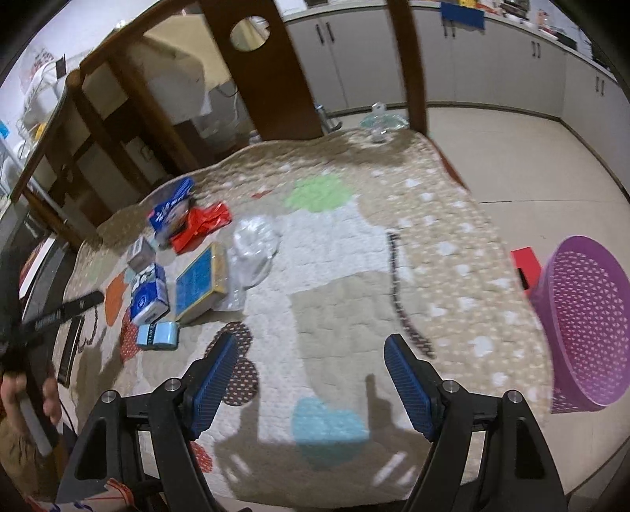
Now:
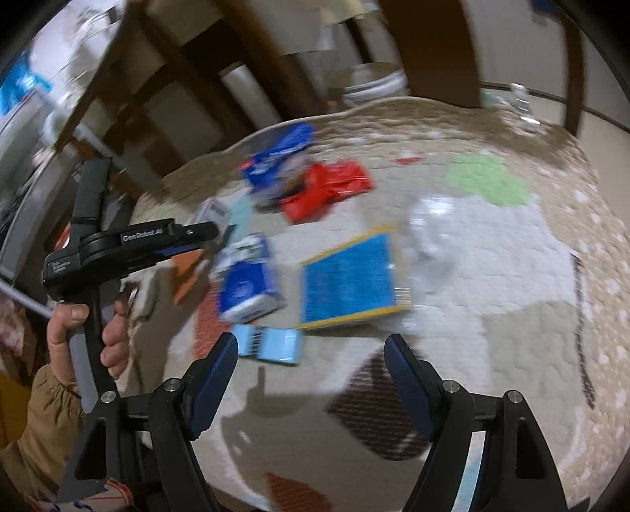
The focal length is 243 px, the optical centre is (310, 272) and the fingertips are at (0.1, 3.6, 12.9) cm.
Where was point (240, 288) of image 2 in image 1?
[142, 300]
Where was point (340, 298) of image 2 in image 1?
[191, 294]
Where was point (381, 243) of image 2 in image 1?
[209, 253]
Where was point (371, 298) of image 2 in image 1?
[202, 289]
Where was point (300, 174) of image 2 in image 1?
[181, 217]
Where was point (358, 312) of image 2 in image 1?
[197, 300]
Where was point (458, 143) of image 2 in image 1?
[303, 171]
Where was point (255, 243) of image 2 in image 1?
[152, 269]
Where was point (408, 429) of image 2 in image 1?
[240, 381]
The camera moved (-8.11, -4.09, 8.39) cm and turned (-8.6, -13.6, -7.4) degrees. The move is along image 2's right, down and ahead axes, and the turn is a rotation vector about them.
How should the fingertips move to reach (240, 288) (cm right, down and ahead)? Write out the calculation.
Same point in image 1: (142, 300)
Lens distortion: noticeable, but triangulation still works here
Without the rotation = (142, 300) rotated by (8.6, 13.6, 7.4) degrees = (217, 246)
Parallax in y = 246 - 288 = -42 px
Pixels from centre = 246 - 272 = -26 px
Depth = (focal length * move down - pixels from centre * move ahead) / parallax = (243 * (-4.09) - (-26) * 8.39) / (-42) = (-993.87 - (-218.14)) / (-42) = -775.73 / (-42) = 18.5 cm
Right of the camera ~ -5.5 cm
Down from the camera ~ 1.3 cm
Offset = (right, down, depth) - fingertips = (-5.5, 1.3, 18.5) - (0.1, 3.6, 12.9) = (-5.6, -2.3, 5.6) cm
If I closed now, would that point be between the fingertips? no
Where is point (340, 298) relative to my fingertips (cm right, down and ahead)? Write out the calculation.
Same point in image 1: (191, 294)
Lens distortion: too large to triangulate
Depth ~ 15.3 cm
Right of the camera = (x - centre x) * depth / focal length = (340 - 310) * 15.3 / 243 = 1.9 cm
Down from the camera = (y - centre y) * depth / focal length = (298 - 272) * 15.3 / 243 = 1.6 cm
Offset = (right, down, depth) - fingertips = (1.9, 1.6, 15.3) - (0.1, 3.6, 12.9) = (1.8, -2.0, 2.4) cm
If I closed now, would that point be between the fingertips? no
